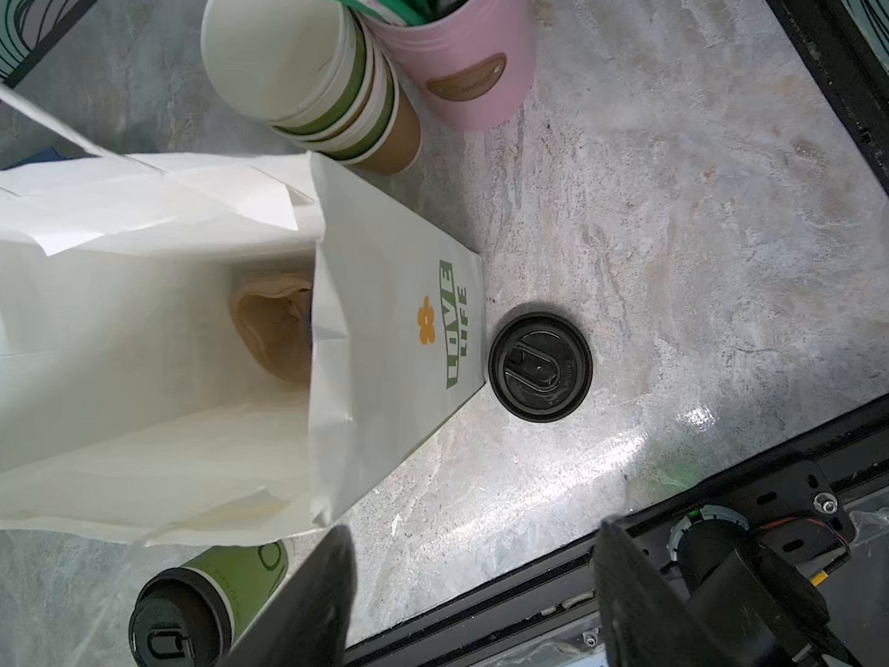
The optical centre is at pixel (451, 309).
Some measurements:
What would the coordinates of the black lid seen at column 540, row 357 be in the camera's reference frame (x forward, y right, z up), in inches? [13.7, 2.2, -1.4]
